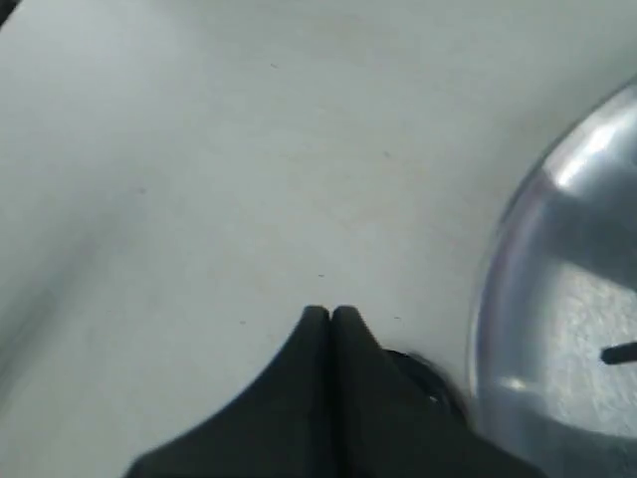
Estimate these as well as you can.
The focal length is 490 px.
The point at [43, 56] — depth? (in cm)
52.2
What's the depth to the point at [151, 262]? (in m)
0.321
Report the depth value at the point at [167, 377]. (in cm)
27.9
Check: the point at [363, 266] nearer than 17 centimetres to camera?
Nope
